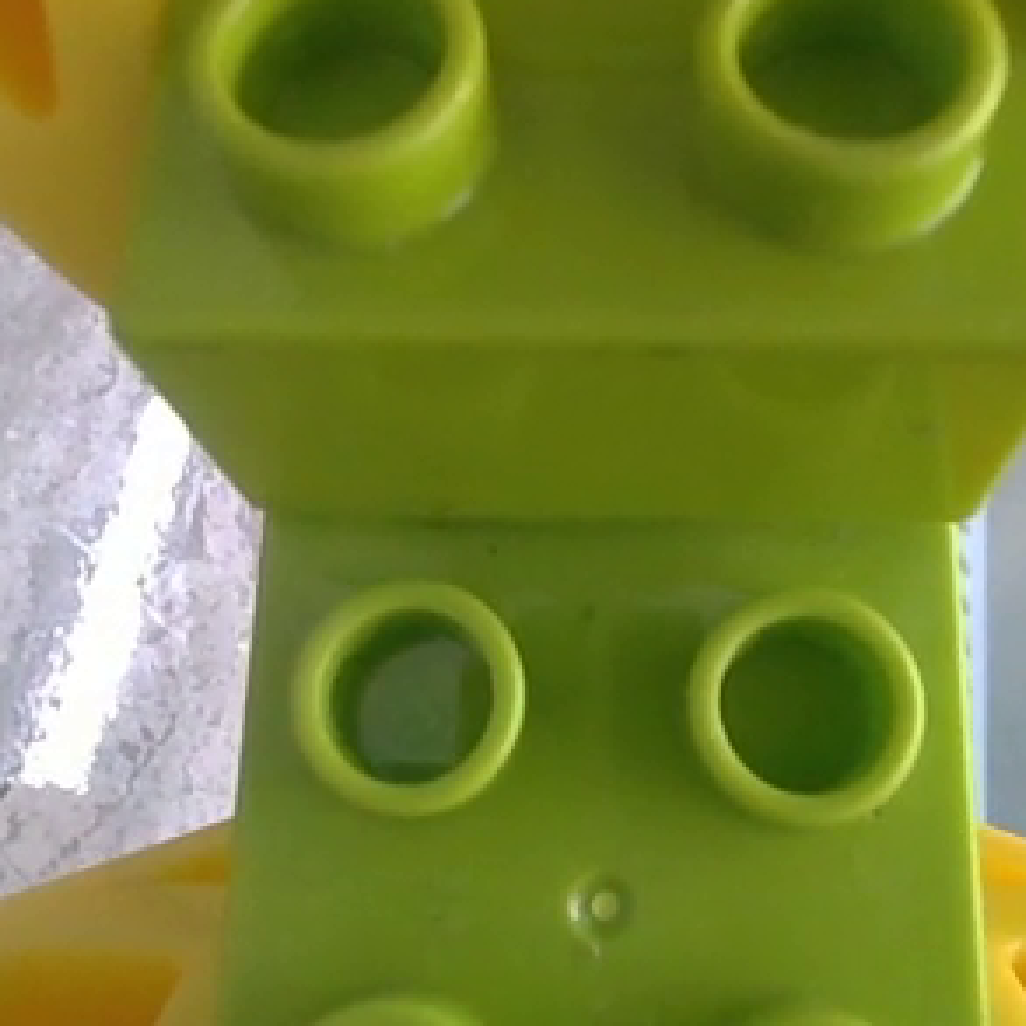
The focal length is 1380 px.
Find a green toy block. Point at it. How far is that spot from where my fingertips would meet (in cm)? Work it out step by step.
Where the fingertips would meet: pixel (589, 879), depth ≈ 9.3 cm
Green toy block: pixel (604, 919), depth ≈ 5.3 cm
Ahead = object depth - fingertip depth = 5.3 - 9.3 = -4.0 cm
Right of the fingertips ≈ 0.0 cm
Down from the fingertips ≈ -1.4 cm
Straight-line distance = √(ahead² + right² + down²) = √((-4.0)² + 0.0² + (-1.4)²) = 4.2 cm
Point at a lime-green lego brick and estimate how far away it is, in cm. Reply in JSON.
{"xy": [590, 344], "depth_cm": 4.4}
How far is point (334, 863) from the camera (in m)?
0.054
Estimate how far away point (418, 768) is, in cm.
5.5
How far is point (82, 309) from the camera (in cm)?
20.1
